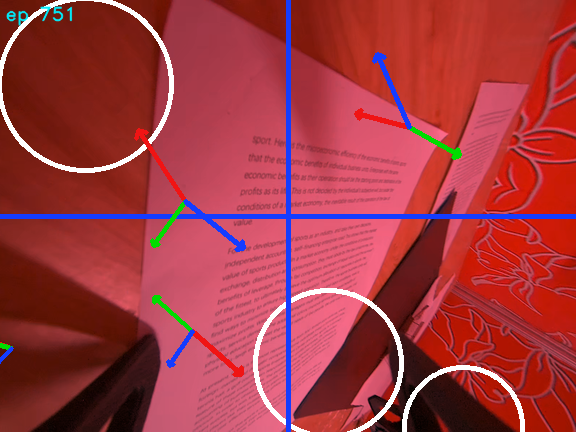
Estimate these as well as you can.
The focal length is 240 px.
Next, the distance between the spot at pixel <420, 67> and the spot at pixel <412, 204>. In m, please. 0.119
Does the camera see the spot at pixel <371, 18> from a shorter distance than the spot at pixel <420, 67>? yep
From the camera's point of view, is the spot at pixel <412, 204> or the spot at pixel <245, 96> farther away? spot at pixel <412, 204>
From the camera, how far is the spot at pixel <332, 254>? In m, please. 0.166
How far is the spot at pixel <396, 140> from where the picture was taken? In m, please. 0.159
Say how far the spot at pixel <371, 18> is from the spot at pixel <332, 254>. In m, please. 0.120
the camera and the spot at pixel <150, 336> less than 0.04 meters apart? nope
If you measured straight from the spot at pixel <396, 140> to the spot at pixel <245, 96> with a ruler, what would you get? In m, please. 0.118
